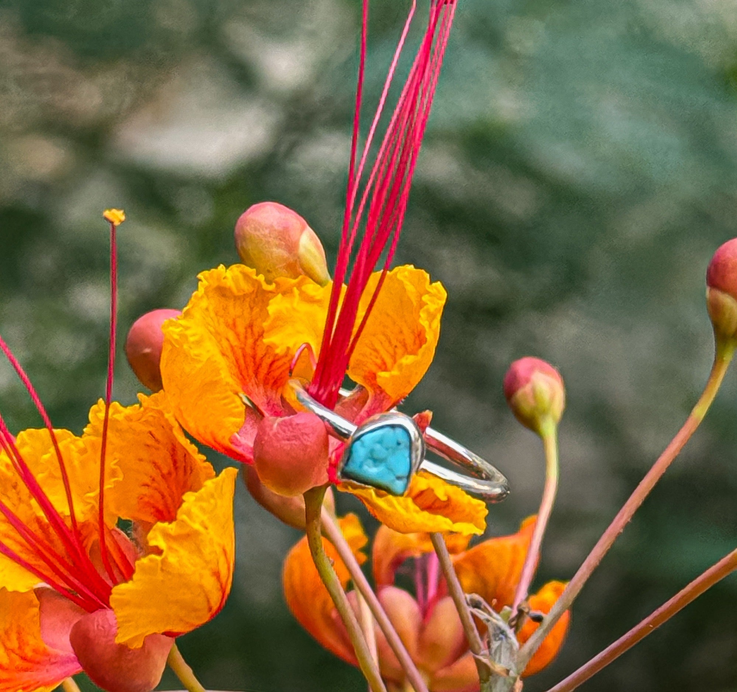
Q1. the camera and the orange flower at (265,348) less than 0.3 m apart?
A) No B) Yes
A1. B) Yes

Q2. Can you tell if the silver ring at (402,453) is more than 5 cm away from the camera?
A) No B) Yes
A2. B) Yes

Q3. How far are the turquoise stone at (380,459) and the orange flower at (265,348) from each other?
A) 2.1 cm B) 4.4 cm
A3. A) 2.1 cm

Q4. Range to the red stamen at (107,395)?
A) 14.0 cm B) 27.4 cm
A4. A) 14.0 cm

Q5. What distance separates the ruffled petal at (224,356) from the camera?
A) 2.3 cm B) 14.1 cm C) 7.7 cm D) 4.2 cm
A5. B) 14.1 cm

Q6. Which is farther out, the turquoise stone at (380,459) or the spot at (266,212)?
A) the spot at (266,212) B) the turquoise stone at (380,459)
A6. A) the spot at (266,212)

